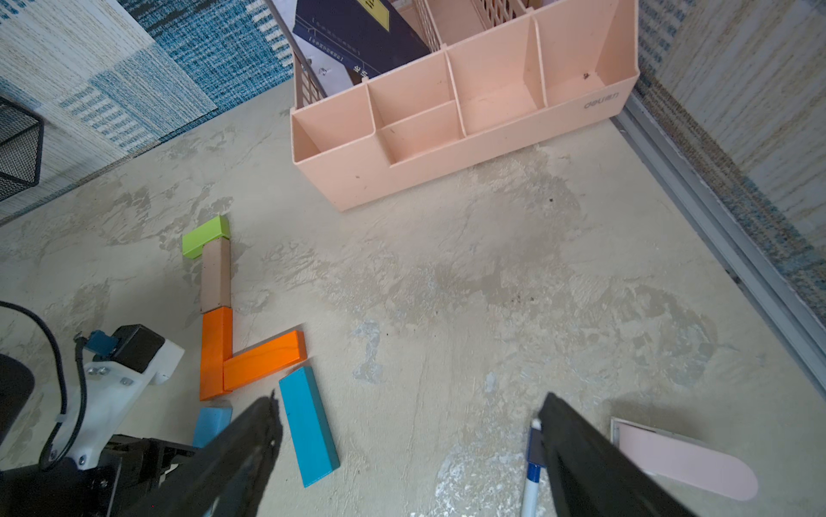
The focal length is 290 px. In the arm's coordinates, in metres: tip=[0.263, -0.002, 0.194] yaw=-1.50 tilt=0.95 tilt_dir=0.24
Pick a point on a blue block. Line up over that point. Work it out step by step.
Blue block: pixel (316, 455)
Going straight down, the gripper lands at: (457, 417)
Gap right in the image ≈ -0.124 m
Gap up in the image ≈ -0.028 m
Image right, in the arm's axes = (cos(yaw), sin(yaw)) = (cos(-1.50), sin(-1.50)) = (0.071, -0.997)
Image up, in the arm's axes = (-sin(yaw), cos(yaw)) = (0.997, 0.071)
Move = gap right * image right + gap up * image up = -0.124 * (0.071, -0.997) + (-0.028) * (0.997, 0.071) = (-0.037, 0.122) m
Goal = tip + move = (0.263, -0.002) + (-0.037, 0.122) = (0.226, 0.120) m
Length of the move = sqrt((-0.037)^2 + 0.122^2) = 0.127 m
Already lined up (within 0.02 m)? 0.127 >= 0.02, so no
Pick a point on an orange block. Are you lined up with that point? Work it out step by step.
Orange block: pixel (282, 352)
Going straight down, the gripper lands at: (457, 417)
Gap right in the image ≈ -0.175 m
Gap up in the image ≈ 0.054 m
Image right, in the arm's axes = (cos(yaw), sin(yaw)) = (cos(-1.50), sin(-1.50)) = (0.071, -0.997)
Image up, in the arm's axes = (-sin(yaw), cos(yaw)) = (0.997, 0.071)
Move = gap right * image right + gap up * image up = -0.175 * (0.071, -0.997) + 0.054 * (0.997, 0.071) = (0.041, 0.178) m
Goal = tip + move = (0.263, -0.002) + (0.041, 0.178) = (0.304, 0.176) m
Length of the move = sqrt(0.041^2 + 0.178^2) = 0.183 m
Lined up (within 0.02 m)? 0.183 >= 0.02, so no
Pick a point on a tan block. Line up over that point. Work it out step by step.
Tan block: pixel (216, 257)
Going straight down, the gripper lands at: (457, 417)
Gap right in the image ≈ -0.290 m
Gap up in the image ≈ 0.166 m
Image right, in the arm's axes = (cos(yaw), sin(yaw)) = (cos(-1.50), sin(-1.50)) = (0.071, -0.997)
Image up, in the arm's axes = (-sin(yaw), cos(yaw)) = (0.997, 0.071)
Move = gap right * image right + gap up * image up = -0.290 * (0.071, -0.997) + 0.166 * (0.997, 0.071) = (0.145, 0.301) m
Goal = tip + move = (0.263, -0.002) + (0.145, 0.301) = (0.408, 0.299) m
Length of the move = sqrt(0.145^2 + 0.301^2) = 0.334 m
Already lined up (within 0.02 m)? 0.334 >= 0.02, so no
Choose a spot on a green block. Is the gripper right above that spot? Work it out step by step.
Green block: pixel (213, 228)
Going straight down, the gripper lands at: (457, 417)
Gap right in the image ≈ -0.306 m
Gap up in the image ≈ 0.206 m
Image right, in the arm's axes = (cos(yaw), sin(yaw)) = (cos(-1.50), sin(-1.50)) = (0.071, -0.997)
Image up, in the arm's axes = (-sin(yaw), cos(yaw)) = (0.997, 0.071)
Move = gap right * image right + gap up * image up = -0.306 * (0.071, -0.997) + 0.206 * (0.997, 0.071) = (0.184, 0.320) m
Goal = tip + move = (0.263, -0.002) + (0.184, 0.320) = (0.447, 0.318) m
Length of the move = sqrt(0.184^2 + 0.320^2) = 0.369 m
Lined up (within 0.02 m)? 0.369 >= 0.02, so no
